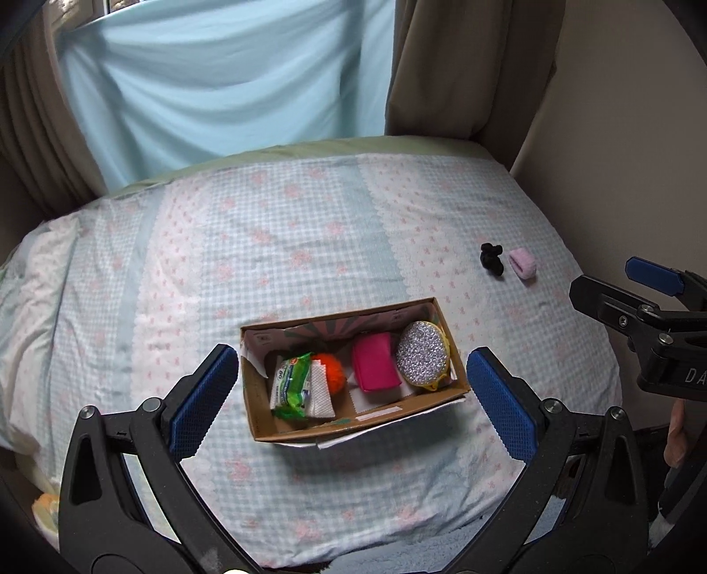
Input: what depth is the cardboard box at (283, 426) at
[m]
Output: 0.387 m, roughly.
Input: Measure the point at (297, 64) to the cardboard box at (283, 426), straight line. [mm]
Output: The distance is about 1044 mm.
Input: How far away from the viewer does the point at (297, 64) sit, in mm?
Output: Its depth is about 737 mm.
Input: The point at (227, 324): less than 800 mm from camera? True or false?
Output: true
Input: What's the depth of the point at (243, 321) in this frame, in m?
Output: Its depth is about 0.487 m.
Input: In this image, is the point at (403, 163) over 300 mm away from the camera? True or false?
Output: true
